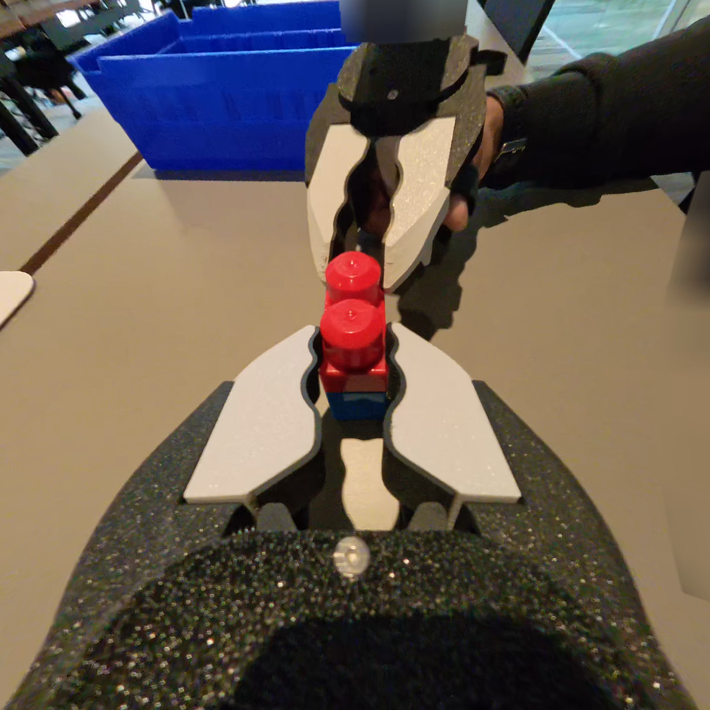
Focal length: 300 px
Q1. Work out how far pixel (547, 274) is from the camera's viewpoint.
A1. 235 mm

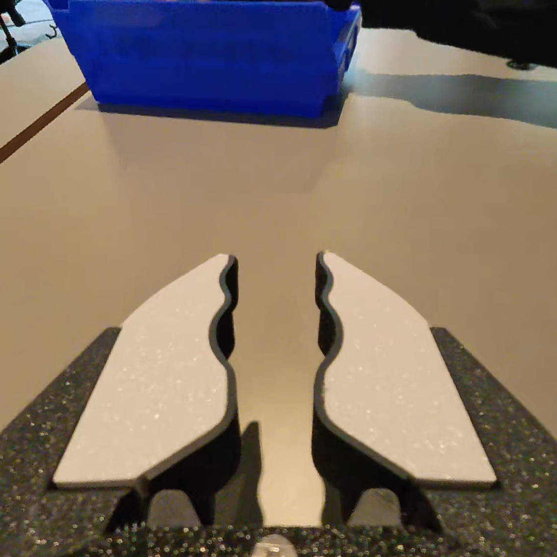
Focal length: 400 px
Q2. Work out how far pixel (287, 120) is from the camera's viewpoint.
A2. 422 mm

